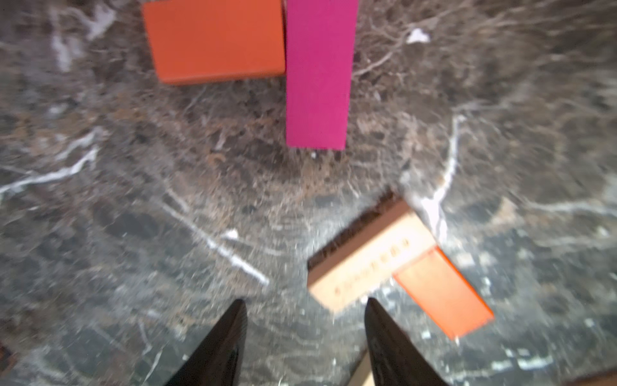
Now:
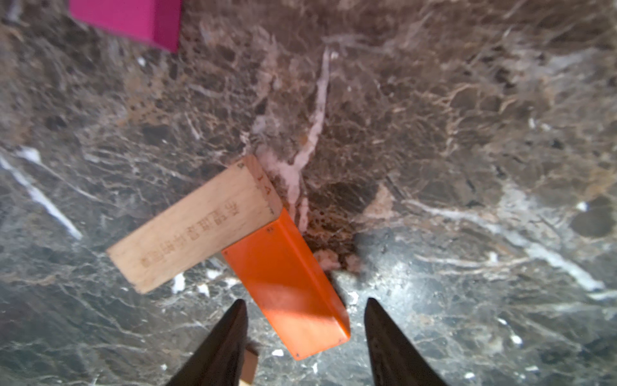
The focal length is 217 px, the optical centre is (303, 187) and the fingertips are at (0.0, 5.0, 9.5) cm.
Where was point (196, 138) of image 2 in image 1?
[356, 197]
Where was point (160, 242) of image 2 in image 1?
[349, 276]
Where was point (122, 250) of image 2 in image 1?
[320, 286]
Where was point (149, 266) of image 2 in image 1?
[340, 293]
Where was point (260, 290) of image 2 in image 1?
[422, 294]
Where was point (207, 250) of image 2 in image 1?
[384, 275]
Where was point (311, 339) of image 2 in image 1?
[464, 321]
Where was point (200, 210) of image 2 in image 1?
[379, 249]
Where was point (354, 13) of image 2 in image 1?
[476, 86]
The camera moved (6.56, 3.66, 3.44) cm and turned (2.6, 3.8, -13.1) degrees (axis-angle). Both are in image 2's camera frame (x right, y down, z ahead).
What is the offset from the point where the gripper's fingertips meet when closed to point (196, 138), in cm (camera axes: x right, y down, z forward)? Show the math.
In image 1: (356, 197)
Lens distortion: small
With the camera's turn undone = (356, 197) rotated by (-2.6, -3.8, 13.1) degrees = (337, 217)
Shift in x = 337 − 196 = 141 px
Pixels from centre = 337 − 303 = 34 px
Depth = (focal length × move right − pixels from centre × move ahead) / shift = (217 × 6.56 − 34 × 3.44) / 141 = (1423.52 − 116.96) / 141 = 1306.56 / 141 = 9.3 cm
Right of the camera = (x − centre x) × depth / focal length = (196 − 303) × 9.3 / 217 = -4.6 cm
Down from the camera = (y − centre y) × depth / focal length = (138 − 187) × 9.3 / 217 = -2.1 cm
Offset = (right, down, depth) − fingertips = (-4.6, -2.1, 9.3) − (0.0, 5.0, 9.5) = (-4.6, -7.1, -0.2) cm
Between the fingers? no
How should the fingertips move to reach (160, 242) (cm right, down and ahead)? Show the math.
In image 1: (349, 276)
Lens distortion: small
With the camera's turn undone = (349, 276) rotated by (-2.6, -3.8, 13.1) degrees = (312, 293)
Shift in x = 312 − 160 = 152 px
Pixels from centre = 312 − 303 = 9 px
Depth = (focal length × move right − pixels from centre × move ahead) / shift = (217 × 6.56 − 9 × 3.44) / 152 = (1423.52 − 30.96) / 152 = 1392.56 / 152 = 9.2 cm
Right of the camera = (x − centre x) × depth / focal length = (160 − 303) × 9.2 / 217 = -6.1 cm
Down from the camera = (y − centre y) × depth / focal length = (242 − 187) × 9.2 / 217 = 2.3 cm
Offset = (right, down, depth) − fingertips = (-6.1, 2.3, 9.2) − (0.0, 5.0, 9.5) = (-6.1, -2.7, -0.3) cm
Between the fingers? no
